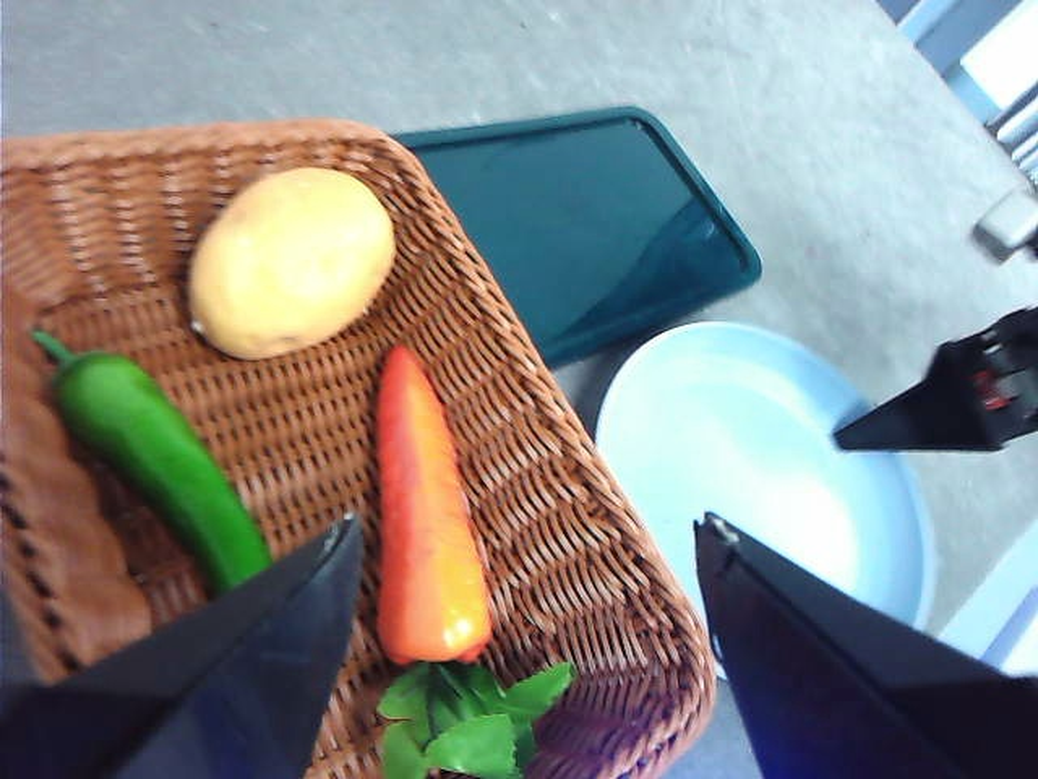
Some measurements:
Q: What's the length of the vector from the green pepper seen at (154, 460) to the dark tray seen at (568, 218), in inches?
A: 11.5
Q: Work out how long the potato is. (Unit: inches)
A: 3.5
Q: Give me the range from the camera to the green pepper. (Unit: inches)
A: 9.8
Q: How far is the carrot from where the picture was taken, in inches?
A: 11.0
